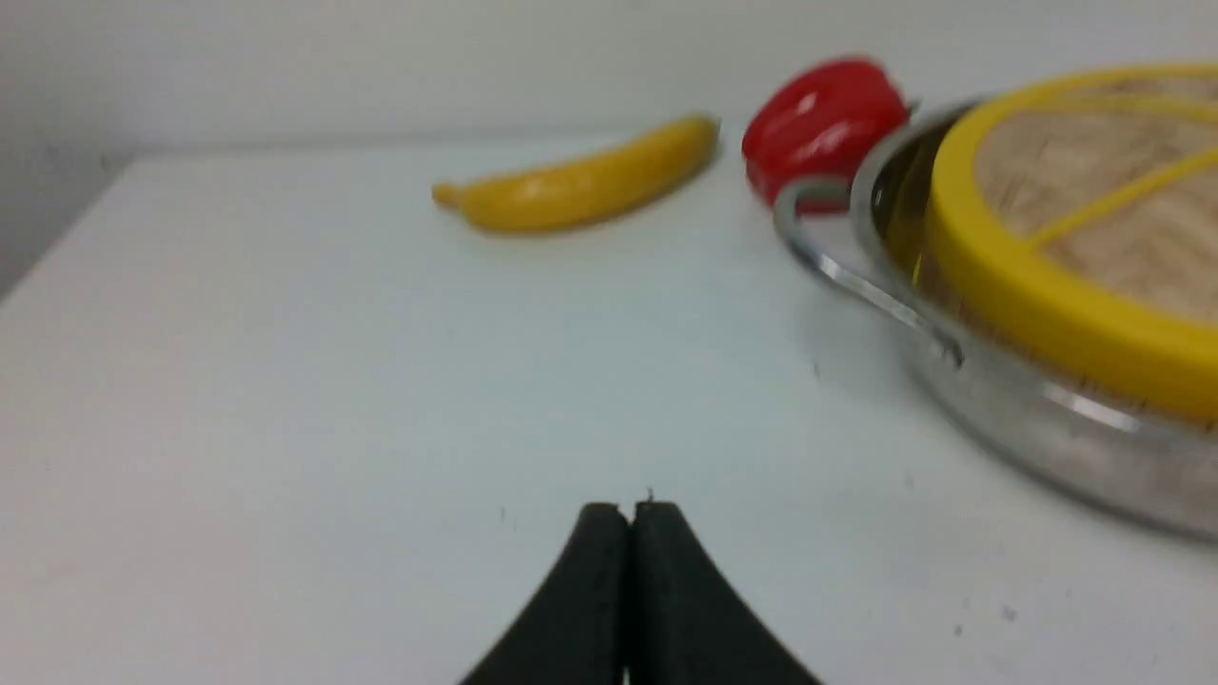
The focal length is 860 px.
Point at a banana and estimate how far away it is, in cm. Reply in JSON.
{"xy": [580, 180], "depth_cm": 47.6}
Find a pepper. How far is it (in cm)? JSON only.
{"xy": [818, 120], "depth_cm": 45.0}
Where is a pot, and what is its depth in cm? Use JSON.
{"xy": [1000, 399], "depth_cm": 27.7}
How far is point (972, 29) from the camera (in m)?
0.54
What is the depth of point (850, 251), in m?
0.45
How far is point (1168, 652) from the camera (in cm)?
25.3
